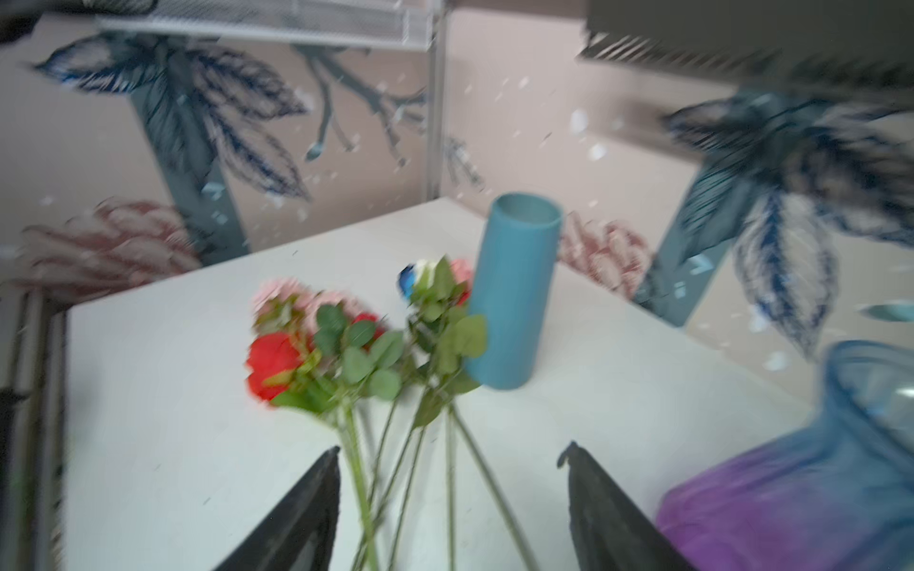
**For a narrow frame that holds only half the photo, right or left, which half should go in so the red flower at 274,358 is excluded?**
right

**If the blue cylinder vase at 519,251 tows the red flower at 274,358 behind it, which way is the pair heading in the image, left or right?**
right

